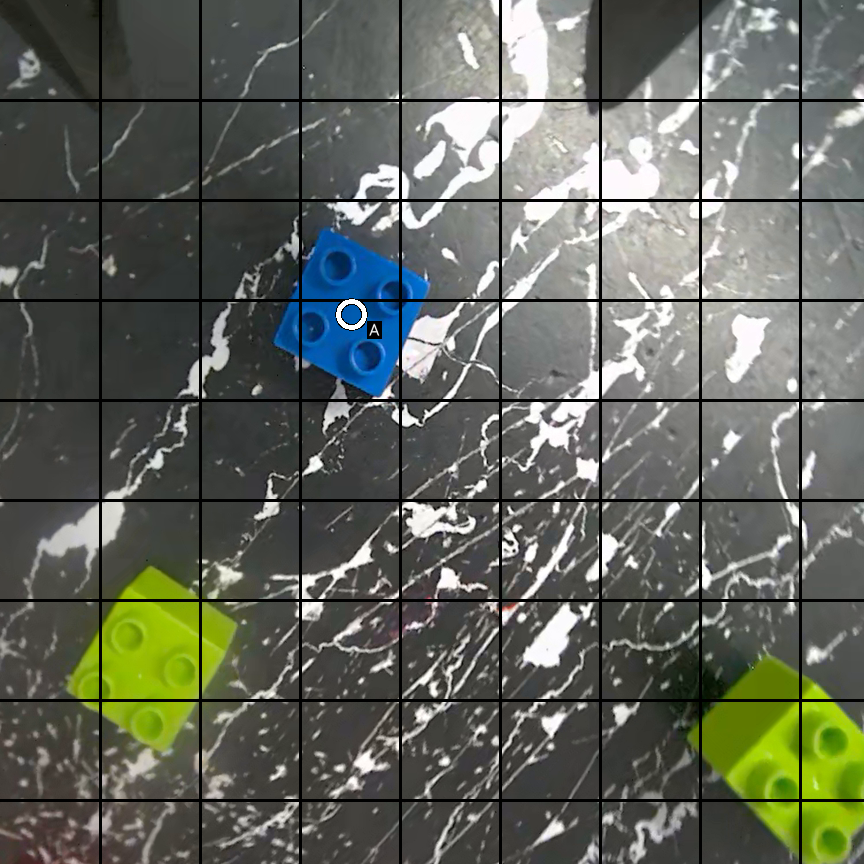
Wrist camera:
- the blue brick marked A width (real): 32 mm
